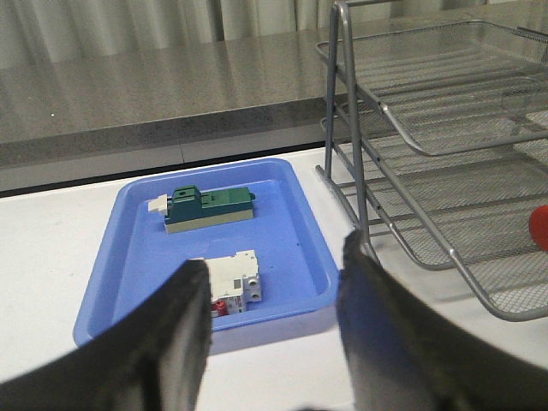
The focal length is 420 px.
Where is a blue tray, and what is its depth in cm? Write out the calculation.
Position in the image: (138, 257)
Endpoints: (93, 268), (319, 231)
Size in pixels = sqrt((319 - 93)^2 + (268 - 231)^2) = 229 px
Real size ≈ 26.3 cm
Depth = focal length * real size / size in pixels = 420 * 26.3 / 229 = 48.2 cm
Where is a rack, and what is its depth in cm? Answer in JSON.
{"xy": [442, 149], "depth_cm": 36.7}
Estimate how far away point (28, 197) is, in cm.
70.5
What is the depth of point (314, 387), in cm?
36.0
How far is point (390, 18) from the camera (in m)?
1.187
